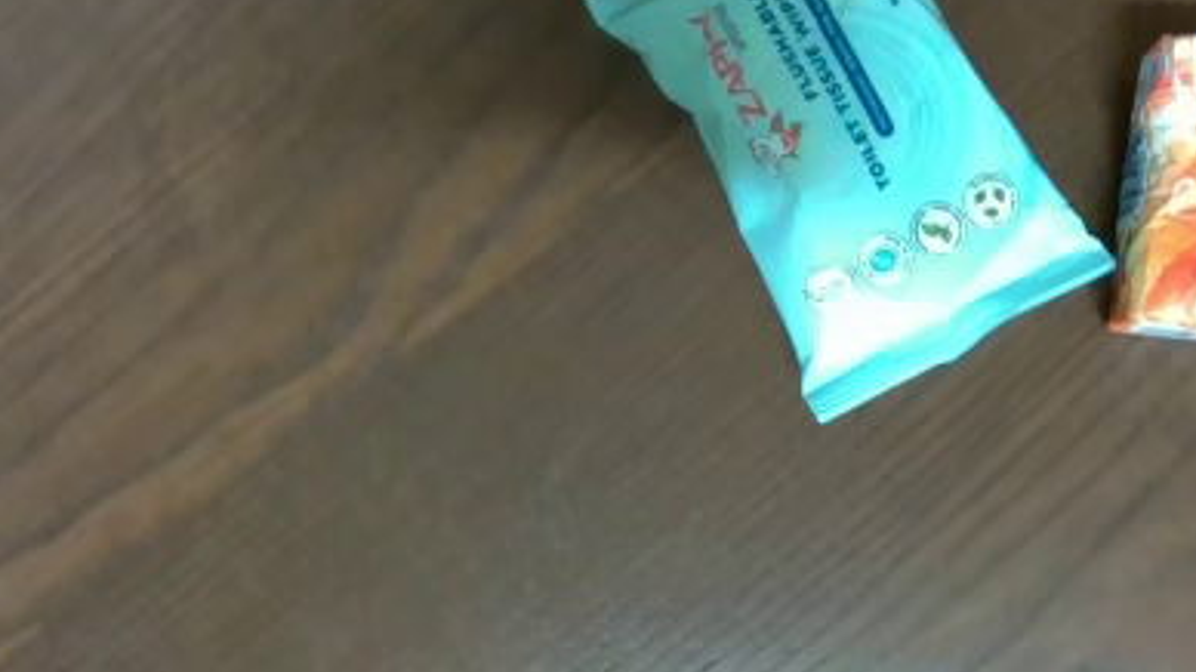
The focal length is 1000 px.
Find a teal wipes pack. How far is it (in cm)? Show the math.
Position in the image: (920, 238)
Endpoints: (733, 196), (965, 63)
Span in the image = sqrt((965 - 733)^2 + (196 - 63)^2) = 267 px
Physical span ≈ 6.7 cm
Depth = focal length * physical span / span in the image = 1000 * 6.7 / 267 = 25.1 cm
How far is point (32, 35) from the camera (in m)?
0.30
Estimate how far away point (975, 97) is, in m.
0.25
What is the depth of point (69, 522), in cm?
29.8
